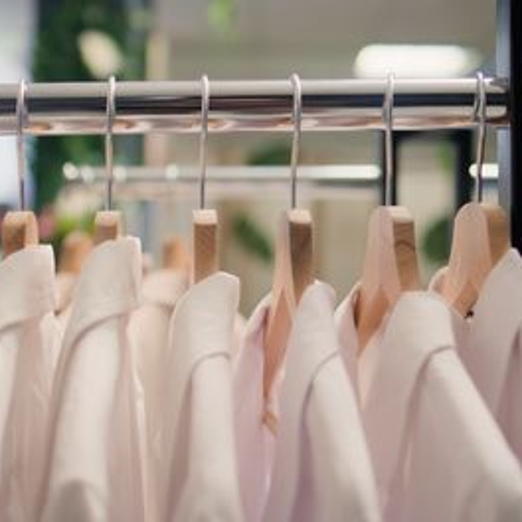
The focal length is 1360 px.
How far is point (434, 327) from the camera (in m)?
0.862
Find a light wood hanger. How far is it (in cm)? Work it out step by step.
Pixel: (287, 265)
Edges: (271, 428), (299, 80)
Span in the image = sqrt((299 - 271)**2 + (428 - 80)**2) = 349 px
Real span ~ 24.4 cm
Distance from the camera = focal length * real span / span in the image = 1360 * 24.4 / 349 = 95.1 cm
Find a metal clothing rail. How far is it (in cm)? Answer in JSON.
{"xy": [184, 109], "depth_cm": 93.8}
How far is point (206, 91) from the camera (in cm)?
93.1
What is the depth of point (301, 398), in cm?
84.7
